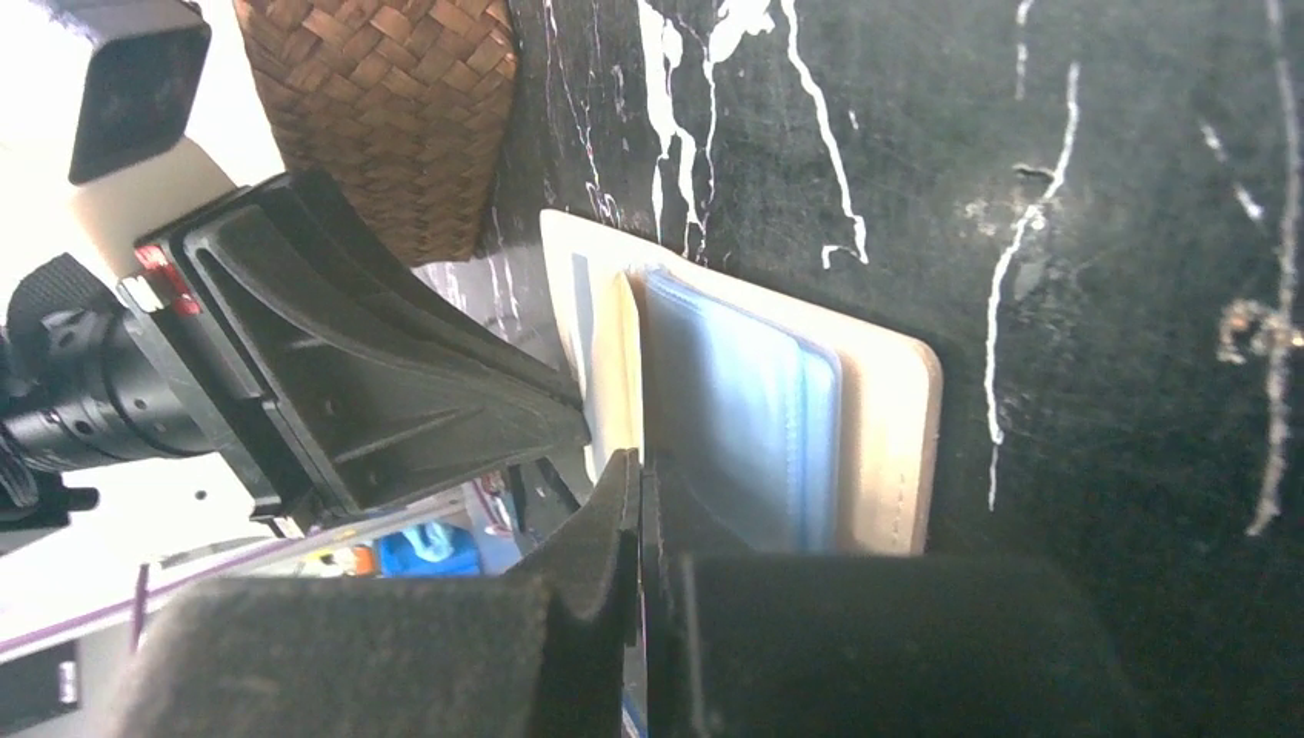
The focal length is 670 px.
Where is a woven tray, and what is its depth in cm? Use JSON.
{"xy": [382, 73], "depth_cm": 20.0}
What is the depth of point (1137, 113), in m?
0.062
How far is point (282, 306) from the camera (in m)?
0.180
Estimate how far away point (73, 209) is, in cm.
16.6
